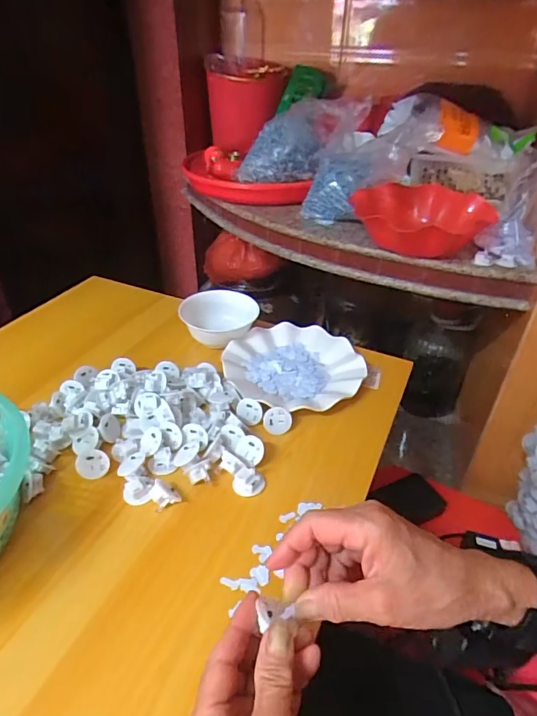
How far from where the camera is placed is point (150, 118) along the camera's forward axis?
1009 mm

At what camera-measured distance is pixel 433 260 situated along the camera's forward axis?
737mm

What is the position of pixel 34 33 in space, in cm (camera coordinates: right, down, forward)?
(-36.6, -50.8, 71.6)

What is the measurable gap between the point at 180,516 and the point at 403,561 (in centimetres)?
24.0

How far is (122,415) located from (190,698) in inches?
11.54

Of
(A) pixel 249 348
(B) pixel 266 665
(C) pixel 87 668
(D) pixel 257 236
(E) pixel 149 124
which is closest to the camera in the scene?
(B) pixel 266 665

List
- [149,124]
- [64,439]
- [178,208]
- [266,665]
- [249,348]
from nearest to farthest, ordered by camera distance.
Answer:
1. [266,665]
2. [64,439]
3. [249,348]
4. [149,124]
5. [178,208]

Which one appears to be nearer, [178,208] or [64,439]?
[64,439]

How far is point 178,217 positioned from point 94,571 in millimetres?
977

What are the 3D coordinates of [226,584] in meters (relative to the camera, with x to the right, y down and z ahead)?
(-0.036, 0.196, 0.395)

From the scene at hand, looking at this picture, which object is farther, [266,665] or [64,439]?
[64,439]

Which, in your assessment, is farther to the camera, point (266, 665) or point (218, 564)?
point (218, 564)

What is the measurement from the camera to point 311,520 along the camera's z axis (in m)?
0.309

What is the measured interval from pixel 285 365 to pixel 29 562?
14.54 inches

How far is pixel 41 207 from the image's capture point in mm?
1089

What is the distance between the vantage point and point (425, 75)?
1076mm

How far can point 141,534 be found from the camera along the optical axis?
0.434 meters

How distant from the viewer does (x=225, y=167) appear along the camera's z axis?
943 mm

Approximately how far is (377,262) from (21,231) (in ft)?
2.876

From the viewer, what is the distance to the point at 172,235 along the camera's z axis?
1.240 m

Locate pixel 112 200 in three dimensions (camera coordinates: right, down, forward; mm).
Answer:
(-382, -386, 1120)

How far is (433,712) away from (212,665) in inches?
10.99

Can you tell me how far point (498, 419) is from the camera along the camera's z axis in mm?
823
